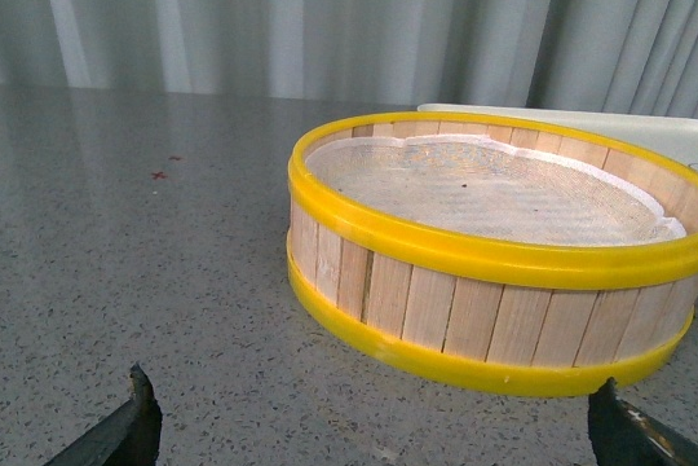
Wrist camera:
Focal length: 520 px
my fingertips and the basket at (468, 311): how far apart?
(1) 11cm
(2) 20cm
(3) 37cm
(4) 68cm
(1) 11cm
